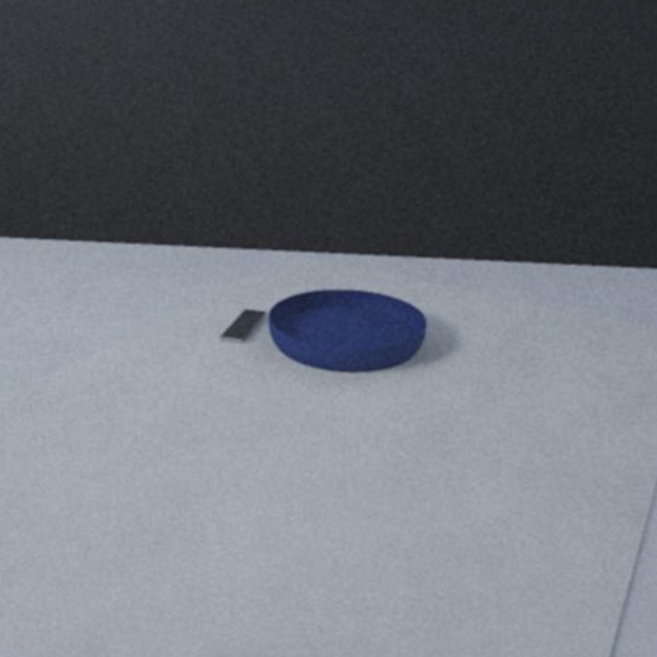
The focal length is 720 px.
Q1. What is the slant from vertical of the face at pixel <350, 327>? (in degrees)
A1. 90°

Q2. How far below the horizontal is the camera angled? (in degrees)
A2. 23°

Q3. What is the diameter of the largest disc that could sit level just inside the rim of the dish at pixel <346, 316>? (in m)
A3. 0.123 metres

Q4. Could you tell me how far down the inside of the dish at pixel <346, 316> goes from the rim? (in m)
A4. 0.016 metres

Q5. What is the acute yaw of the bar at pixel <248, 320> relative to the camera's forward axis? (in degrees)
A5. 12°

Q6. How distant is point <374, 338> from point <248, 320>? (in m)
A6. 0.108 metres

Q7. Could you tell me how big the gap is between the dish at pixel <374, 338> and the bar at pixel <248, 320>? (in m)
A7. 0.016 metres

